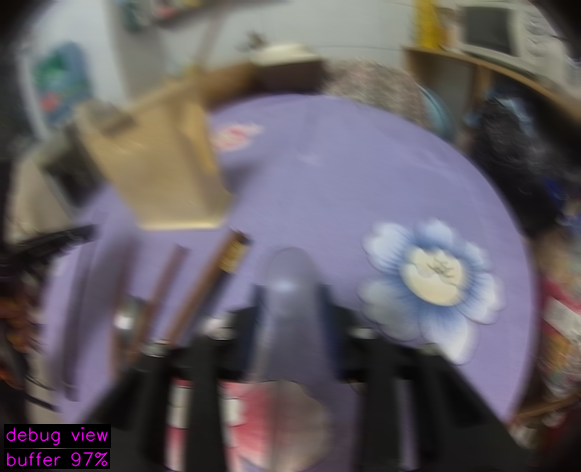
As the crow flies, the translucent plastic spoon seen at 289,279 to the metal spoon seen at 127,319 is 16.0 centimeters.
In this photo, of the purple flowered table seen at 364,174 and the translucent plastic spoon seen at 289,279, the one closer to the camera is the translucent plastic spoon.
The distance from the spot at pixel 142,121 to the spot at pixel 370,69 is 70.3 centimeters.
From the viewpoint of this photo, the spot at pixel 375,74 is 55.2 centimeters away.
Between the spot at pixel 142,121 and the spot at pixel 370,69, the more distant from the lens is the spot at pixel 370,69.
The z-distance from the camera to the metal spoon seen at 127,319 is 15.4 centimeters.
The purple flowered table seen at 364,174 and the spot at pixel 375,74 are 55.9 centimeters apart.
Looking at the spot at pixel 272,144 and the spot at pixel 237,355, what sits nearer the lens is the spot at pixel 237,355.
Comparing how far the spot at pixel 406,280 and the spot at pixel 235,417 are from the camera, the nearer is the spot at pixel 235,417.
